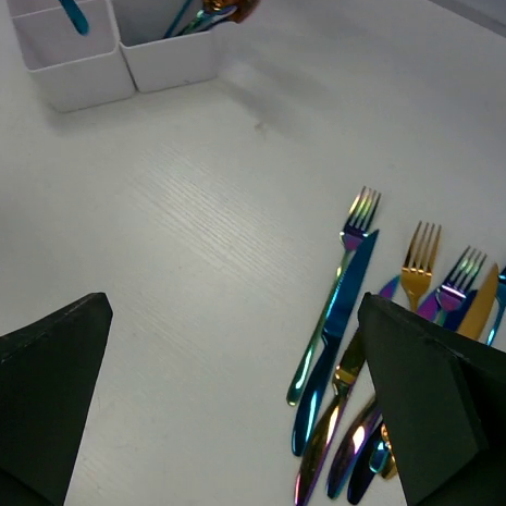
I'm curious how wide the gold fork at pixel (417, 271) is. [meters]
About 0.026 m
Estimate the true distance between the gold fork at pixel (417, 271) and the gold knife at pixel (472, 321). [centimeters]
About 6.3 cm
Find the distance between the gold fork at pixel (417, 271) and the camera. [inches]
About 15.5 in
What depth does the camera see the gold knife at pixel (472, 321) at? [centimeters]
About 37.6 cm
